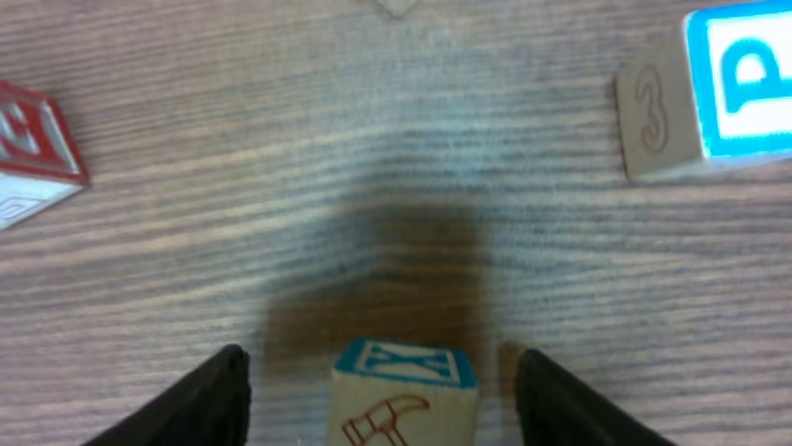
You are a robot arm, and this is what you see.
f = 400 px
If a laser dot intended for the white cube located at [705, 86] fell on the red cube located at [42, 171], would the dot be off to the right or left of where it should be? left
A lid slides in horizontally and hides the white cube located at [705, 86] only after hiding the red cube located at [42, 171]. From which side of the image does it enter: left or right? left
